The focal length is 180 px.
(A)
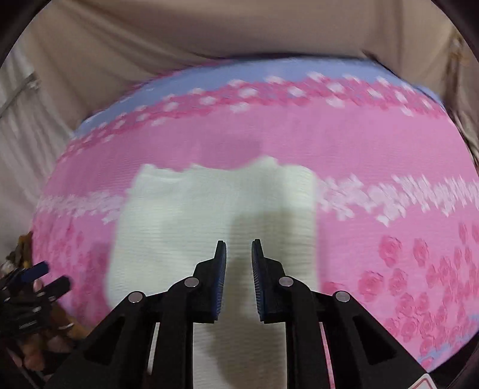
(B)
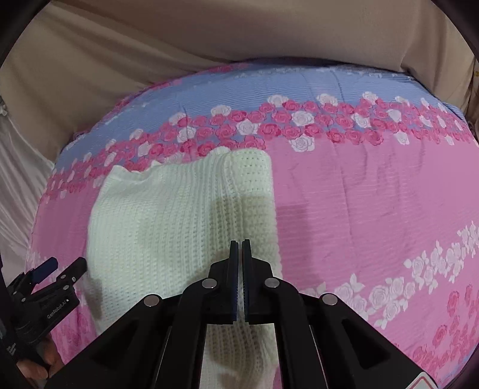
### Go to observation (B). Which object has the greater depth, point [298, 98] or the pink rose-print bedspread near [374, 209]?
Point [298, 98]

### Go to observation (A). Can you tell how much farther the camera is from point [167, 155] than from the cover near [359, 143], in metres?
0.067 m

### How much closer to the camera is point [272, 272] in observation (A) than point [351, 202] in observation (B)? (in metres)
0.107 m

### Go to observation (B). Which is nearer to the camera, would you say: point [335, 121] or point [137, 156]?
Point [335, 121]

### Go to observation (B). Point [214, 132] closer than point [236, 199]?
No

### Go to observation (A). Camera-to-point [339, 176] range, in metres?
0.224 m

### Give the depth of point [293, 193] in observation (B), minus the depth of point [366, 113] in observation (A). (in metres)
-0.047 m

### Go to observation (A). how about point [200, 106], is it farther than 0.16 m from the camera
Yes

